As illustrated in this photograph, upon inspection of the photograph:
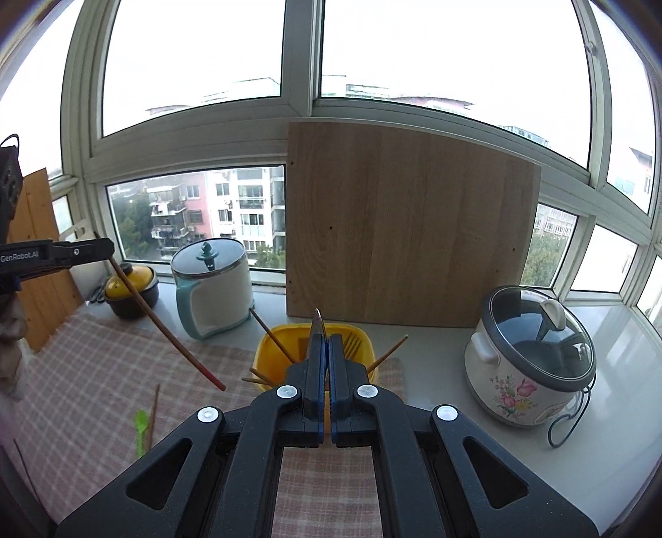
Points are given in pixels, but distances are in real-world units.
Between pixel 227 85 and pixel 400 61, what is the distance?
0.389 metres

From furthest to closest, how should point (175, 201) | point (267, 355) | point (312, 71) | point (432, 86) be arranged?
point (175, 201)
point (432, 86)
point (312, 71)
point (267, 355)

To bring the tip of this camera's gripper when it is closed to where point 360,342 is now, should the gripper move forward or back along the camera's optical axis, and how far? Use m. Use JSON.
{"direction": "forward", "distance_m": 0.207}

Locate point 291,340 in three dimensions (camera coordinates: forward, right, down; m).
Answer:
(0.352, -0.049, 0.092)

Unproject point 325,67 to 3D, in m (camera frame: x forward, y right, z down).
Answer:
(0.419, -0.003, -0.454)

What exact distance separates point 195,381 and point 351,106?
0.623 m

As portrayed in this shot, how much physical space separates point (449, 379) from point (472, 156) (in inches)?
17.13

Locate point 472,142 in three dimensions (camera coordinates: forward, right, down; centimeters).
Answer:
(38.9, 28.7, -26.0)

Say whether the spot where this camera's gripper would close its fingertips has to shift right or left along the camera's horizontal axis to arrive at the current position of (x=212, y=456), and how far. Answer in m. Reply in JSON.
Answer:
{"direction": "left", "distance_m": 0.033}

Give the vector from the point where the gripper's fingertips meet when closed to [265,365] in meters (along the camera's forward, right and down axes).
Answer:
(0.185, -0.081, 0.081)

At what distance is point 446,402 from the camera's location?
0.374 metres

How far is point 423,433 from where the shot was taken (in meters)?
0.063

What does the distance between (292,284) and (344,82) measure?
1.529ft

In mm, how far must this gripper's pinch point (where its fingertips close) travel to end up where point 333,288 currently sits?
406

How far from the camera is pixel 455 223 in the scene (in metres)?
0.455

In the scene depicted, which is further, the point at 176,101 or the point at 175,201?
the point at 175,201

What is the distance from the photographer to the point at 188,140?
45.1cm

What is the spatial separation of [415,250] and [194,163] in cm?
52.9

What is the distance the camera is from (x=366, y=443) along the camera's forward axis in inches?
2.64

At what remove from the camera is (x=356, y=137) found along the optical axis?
413 mm

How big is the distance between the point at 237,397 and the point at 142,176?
61.3cm

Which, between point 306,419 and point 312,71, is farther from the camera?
point 312,71

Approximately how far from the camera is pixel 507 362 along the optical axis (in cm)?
28.7

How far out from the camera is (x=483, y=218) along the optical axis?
1.453 feet

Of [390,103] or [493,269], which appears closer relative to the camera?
[390,103]

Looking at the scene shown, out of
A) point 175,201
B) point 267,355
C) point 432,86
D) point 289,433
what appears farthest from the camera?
point 175,201

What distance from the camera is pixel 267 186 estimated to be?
22.51 inches
